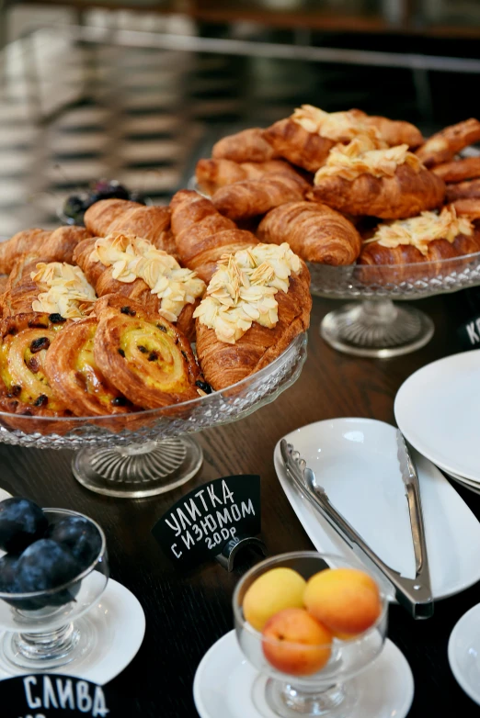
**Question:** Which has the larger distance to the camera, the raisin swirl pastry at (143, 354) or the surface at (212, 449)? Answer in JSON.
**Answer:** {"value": "surface at (212, 449)"}

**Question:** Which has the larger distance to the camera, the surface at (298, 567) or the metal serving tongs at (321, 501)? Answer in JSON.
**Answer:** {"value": "metal serving tongs at (321, 501)"}

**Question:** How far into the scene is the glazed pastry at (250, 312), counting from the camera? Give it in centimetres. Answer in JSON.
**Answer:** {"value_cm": 104}

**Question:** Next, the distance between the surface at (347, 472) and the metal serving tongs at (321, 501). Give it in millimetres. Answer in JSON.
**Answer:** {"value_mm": 70}

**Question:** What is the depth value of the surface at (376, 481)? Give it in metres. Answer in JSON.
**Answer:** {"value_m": 1.04}

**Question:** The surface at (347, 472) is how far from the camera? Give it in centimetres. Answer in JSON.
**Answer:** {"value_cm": 105}

